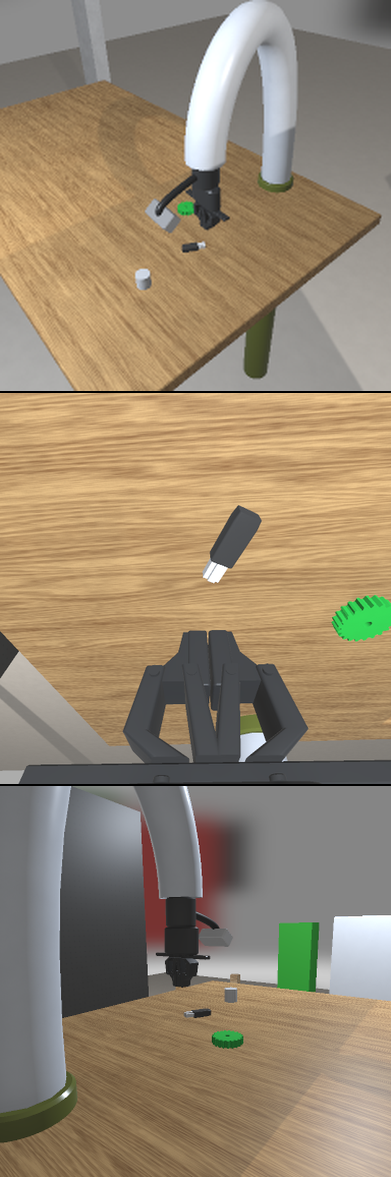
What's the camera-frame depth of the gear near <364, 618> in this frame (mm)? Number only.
179
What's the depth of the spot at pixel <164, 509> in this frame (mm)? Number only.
132
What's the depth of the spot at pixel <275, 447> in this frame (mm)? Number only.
113
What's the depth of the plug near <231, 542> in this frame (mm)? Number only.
133
